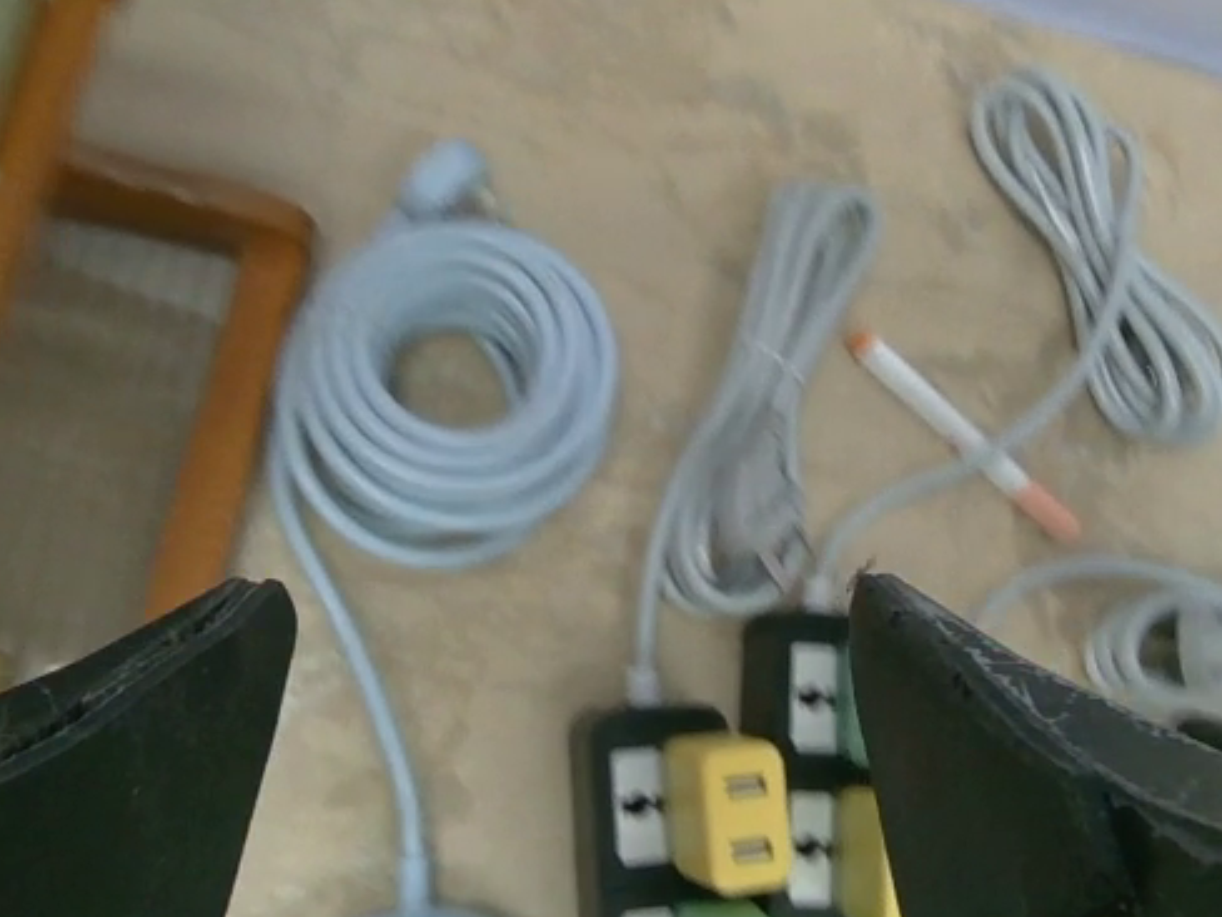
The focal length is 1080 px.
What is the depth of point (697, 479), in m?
0.389
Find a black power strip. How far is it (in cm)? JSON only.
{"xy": [795, 645], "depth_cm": 37.5}
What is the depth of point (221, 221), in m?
0.356
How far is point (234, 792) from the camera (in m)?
0.125
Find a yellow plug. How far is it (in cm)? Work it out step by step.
Pixel: (727, 797)
Edge pixels: (720, 732), (735, 896)
Size in pixels = sqrt((735 - 720)**2 + (896 - 732)**2) = 165 px
Actual size ~ 4.6 cm
Depth = focal length * actual size / size in pixels = 1080 * 4.6 / 165 = 30.1 cm
